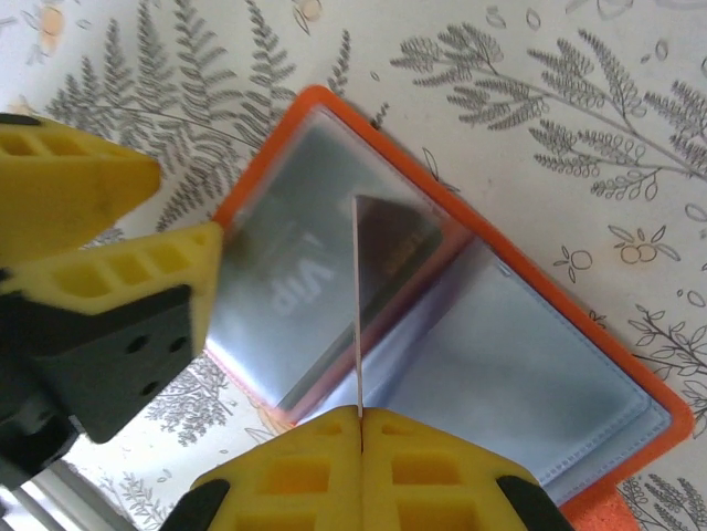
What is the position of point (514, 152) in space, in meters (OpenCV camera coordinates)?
(0.048, -0.034, 0.130)

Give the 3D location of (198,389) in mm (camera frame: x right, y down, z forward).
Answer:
(-68, 53, 183)

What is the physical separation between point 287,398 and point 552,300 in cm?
9.7

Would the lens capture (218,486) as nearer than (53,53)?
Yes

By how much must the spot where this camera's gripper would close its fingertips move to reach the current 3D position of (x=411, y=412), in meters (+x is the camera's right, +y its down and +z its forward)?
(0.017, 0.013, 0.050)

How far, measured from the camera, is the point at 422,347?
14.0 centimetres

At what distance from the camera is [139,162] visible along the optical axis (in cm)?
14.5

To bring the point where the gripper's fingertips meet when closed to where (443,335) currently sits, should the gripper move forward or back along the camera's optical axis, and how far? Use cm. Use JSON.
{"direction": "forward", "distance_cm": 4.4}

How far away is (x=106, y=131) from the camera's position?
184mm

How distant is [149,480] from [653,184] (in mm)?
233

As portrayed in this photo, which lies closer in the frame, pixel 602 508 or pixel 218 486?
pixel 218 486

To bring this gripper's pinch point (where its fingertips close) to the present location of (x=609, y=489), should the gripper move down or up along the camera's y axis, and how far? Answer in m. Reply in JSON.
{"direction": "down", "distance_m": 0.030}

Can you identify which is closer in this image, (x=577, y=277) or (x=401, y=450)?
(x=401, y=450)

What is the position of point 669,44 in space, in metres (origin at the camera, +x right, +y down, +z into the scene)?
(0.083, -0.059, 0.114)

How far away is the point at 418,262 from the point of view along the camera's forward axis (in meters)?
0.137

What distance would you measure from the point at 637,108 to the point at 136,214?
18.5 centimetres

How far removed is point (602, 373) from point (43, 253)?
178mm

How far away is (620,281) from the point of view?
12.4cm

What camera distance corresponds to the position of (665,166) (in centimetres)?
11.7

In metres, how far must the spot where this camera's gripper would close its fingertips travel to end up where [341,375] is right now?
0.055

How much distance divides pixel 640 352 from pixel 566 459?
0.038m

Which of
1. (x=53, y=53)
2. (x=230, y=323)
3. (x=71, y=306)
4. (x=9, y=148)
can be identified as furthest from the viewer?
(x=53, y=53)

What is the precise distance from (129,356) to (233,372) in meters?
0.071

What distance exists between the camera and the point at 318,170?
0.481 feet

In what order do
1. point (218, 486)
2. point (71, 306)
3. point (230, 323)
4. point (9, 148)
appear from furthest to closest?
1. point (230, 323)
2. point (9, 148)
3. point (71, 306)
4. point (218, 486)

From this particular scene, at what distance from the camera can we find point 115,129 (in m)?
0.182

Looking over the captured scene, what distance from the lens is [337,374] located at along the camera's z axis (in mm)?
148
